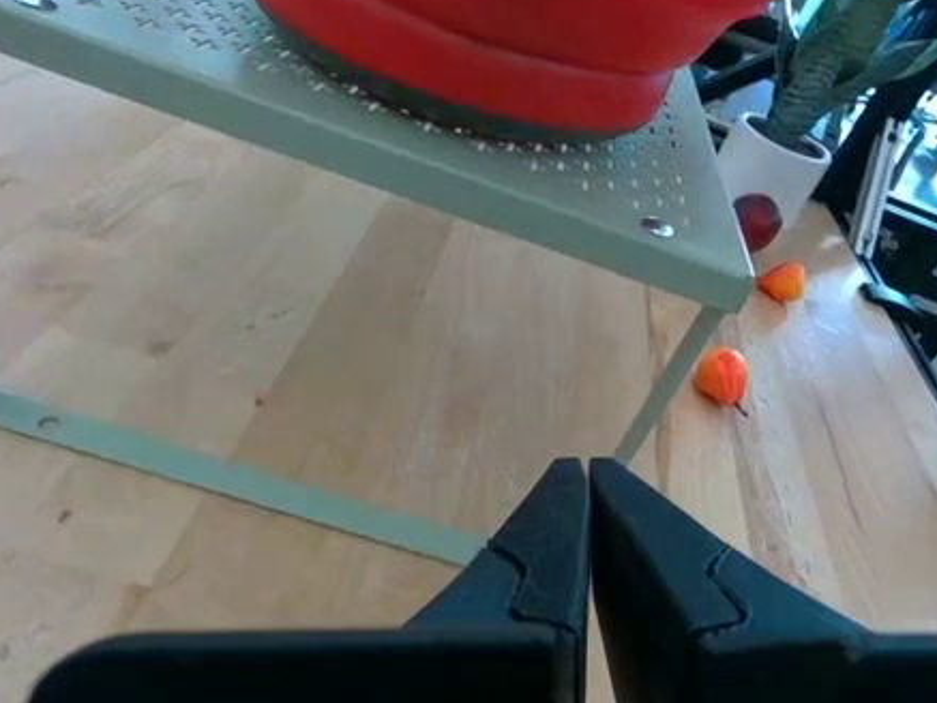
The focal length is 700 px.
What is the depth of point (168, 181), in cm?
39.8
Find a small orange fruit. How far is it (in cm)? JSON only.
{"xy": [723, 374], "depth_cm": 40.2}
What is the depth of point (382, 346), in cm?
35.5
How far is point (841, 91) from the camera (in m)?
0.591
